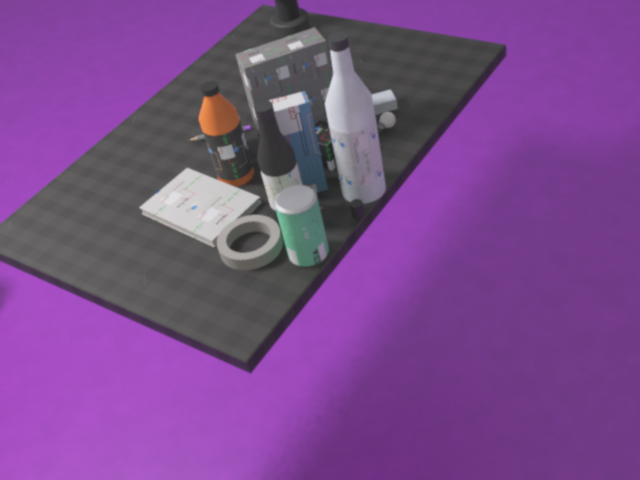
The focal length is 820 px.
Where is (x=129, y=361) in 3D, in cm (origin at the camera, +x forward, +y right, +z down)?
(232.5, -53.7, 34.3)

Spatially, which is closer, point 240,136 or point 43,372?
point 240,136

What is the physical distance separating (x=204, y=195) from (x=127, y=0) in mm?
2887

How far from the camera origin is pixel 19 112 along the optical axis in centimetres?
343.4

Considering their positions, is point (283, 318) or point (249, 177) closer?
point (283, 318)

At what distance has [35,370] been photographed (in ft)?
7.743

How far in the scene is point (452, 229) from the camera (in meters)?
2.492

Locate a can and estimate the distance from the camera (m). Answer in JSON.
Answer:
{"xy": [302, 225], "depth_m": 1.258}

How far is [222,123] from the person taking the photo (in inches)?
55.69

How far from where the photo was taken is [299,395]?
7.020 ft

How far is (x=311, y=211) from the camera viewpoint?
125.1 centimetres

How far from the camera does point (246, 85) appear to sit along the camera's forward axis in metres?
1.464

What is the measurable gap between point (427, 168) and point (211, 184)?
1348 mm

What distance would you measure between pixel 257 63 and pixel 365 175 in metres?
0.272

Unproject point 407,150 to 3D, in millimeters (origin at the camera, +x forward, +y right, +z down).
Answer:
(1499, 159, -163)

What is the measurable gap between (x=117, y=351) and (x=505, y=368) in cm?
108.4

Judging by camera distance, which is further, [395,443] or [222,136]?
[395,443]

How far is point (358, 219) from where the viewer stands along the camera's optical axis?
1.385 meters

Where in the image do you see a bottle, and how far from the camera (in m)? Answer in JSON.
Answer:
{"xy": [353, 127], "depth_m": 1.304}
